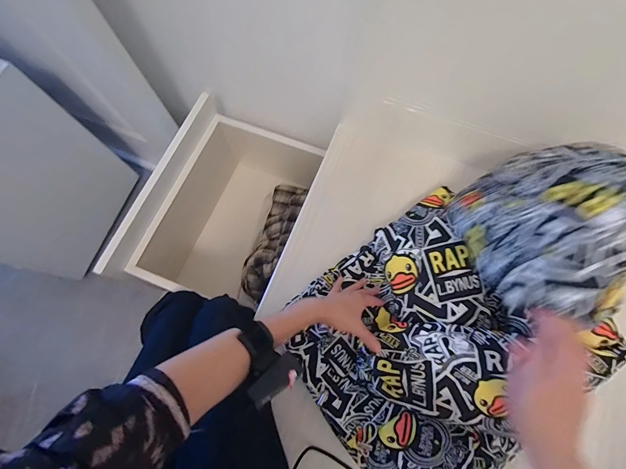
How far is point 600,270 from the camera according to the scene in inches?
12.48

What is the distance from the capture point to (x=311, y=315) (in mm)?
410

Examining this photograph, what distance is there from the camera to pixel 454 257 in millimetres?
486

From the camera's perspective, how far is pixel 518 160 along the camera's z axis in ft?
1.39

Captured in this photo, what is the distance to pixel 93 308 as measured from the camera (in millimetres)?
972

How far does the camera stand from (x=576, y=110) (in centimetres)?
72.5

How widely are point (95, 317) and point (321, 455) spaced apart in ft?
2.89

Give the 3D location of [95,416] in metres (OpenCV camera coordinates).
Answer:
(-0.167, 0.139, 0.230)

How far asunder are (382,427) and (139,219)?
620mm

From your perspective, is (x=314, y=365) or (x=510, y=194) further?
(x=314, y=365)

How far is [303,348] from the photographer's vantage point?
49.2 centimetres

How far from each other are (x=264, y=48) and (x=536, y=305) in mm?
881

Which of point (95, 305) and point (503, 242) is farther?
point (95, 305)

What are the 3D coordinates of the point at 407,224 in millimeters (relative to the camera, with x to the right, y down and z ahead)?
(165, -18, 529)

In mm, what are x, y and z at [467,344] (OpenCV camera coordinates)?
(225, 160, 439)

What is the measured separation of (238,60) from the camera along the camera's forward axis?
0.84 metres

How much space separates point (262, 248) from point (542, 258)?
544mm

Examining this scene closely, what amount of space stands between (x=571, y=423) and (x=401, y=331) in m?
0.21

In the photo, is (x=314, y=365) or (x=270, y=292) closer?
(x=314, y=365)

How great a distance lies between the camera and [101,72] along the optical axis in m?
1.18

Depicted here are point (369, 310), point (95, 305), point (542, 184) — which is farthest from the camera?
point (95, 305)

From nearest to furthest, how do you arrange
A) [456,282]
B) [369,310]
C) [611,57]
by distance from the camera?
[456,282]
[369,310]
[611,57]

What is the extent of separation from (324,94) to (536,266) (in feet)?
2.77
